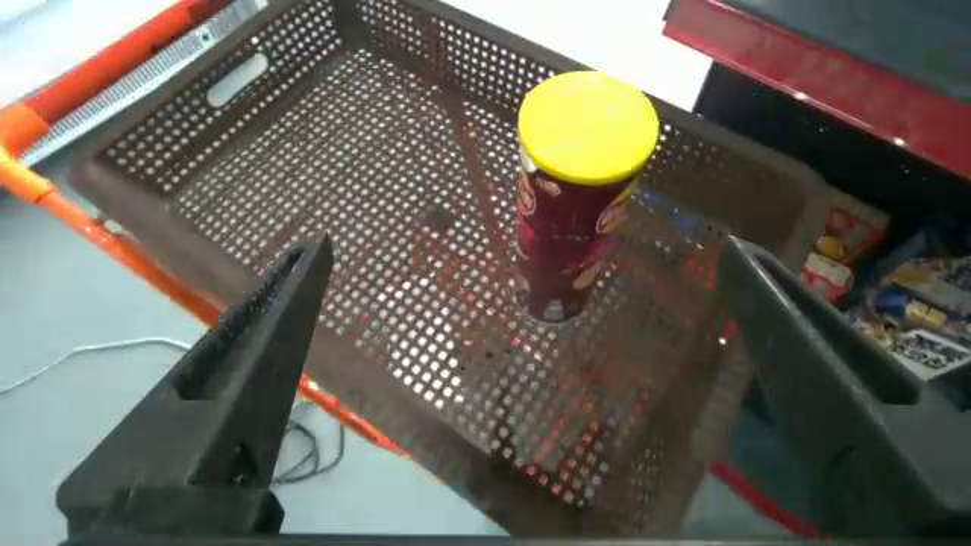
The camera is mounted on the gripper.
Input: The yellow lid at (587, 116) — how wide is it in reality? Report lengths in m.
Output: ~0.076 metres.
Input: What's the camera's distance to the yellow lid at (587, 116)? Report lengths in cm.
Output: ~28.1 centimetres.
